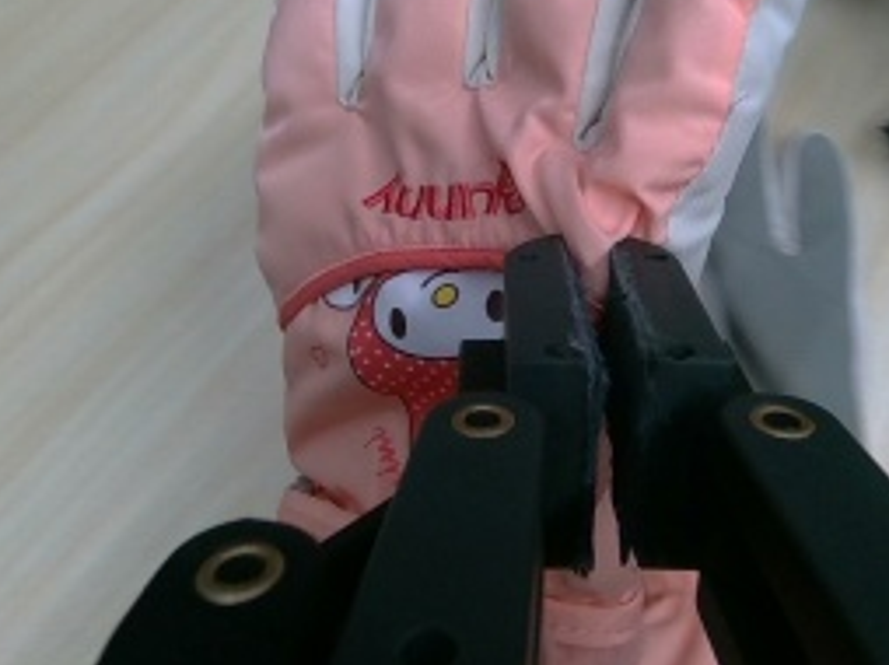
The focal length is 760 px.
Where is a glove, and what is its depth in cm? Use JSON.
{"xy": [526, 50], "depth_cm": 13.3}
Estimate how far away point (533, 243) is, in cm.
11.3
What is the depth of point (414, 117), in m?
0.134
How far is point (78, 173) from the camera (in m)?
0.255
